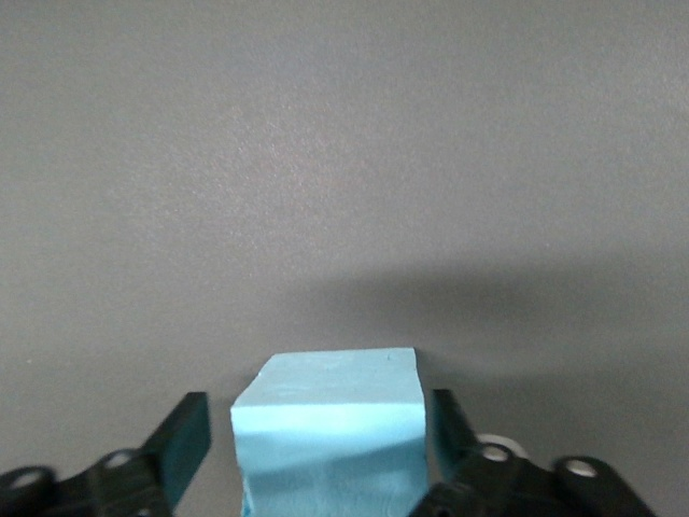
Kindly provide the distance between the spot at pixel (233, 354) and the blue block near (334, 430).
Measured in 3D, the distance from the spot at pixel (233, 354) to the blue block near (334, 430) is 8.5 cm.
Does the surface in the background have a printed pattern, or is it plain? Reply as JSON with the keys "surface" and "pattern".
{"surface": "background", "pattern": "plain"}
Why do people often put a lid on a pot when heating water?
A lid traps heat and steam, so the water boils sooner and less energy is used.
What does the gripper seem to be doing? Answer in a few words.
Picking up or placing a block
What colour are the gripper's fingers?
The gripper's fingers are mostly black.
